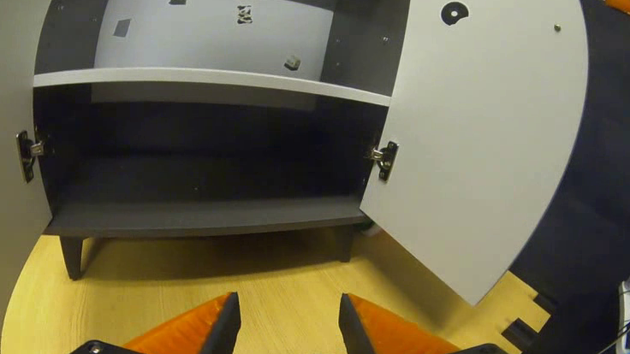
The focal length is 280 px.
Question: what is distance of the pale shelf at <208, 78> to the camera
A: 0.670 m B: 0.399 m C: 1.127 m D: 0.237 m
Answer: D

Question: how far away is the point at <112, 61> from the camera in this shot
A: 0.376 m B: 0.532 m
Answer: A

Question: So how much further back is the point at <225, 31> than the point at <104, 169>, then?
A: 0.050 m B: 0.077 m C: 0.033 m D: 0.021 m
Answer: B

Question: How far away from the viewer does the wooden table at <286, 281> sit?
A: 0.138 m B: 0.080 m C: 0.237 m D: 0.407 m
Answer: D

